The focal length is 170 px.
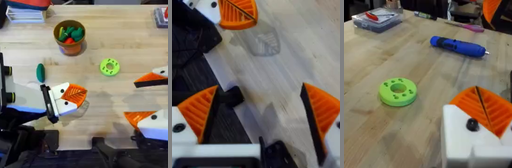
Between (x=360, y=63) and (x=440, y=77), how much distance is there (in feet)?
0.784

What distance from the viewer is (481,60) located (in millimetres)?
611

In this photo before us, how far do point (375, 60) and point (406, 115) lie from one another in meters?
0.246

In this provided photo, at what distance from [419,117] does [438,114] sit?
4.3cm

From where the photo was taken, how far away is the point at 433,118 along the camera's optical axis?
367 mm

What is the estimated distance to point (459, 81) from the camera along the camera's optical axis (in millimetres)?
489

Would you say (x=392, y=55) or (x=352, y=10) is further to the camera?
(x=352, y=10)

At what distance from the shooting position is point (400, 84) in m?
0.422

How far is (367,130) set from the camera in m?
0.328

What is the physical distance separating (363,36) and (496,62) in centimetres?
50.4

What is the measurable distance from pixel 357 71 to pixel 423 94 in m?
0.198

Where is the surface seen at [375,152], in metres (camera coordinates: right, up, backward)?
(-0.091, -0.117, -0.295)

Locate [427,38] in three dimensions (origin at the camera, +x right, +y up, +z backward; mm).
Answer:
(0, 188, -707)

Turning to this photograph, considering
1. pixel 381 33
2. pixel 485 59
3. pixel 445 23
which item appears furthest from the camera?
pixel 445 23

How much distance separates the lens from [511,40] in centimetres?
80.8

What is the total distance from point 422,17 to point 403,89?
0.620 meters

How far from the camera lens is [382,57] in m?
0.547

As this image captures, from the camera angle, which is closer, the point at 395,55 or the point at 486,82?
the point at 486,82

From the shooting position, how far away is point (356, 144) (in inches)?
11.89

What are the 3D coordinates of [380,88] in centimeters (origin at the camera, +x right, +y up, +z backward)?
(-10.9, -1.1, -39.8)

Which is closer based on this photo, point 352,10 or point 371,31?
point 371,31

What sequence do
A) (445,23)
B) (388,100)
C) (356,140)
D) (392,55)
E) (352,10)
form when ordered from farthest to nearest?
1. (352,10)
2. (445,23)
3. (392,55)
4. (388,100)
5. (356,140)

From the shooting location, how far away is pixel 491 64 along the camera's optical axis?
23.34 inches
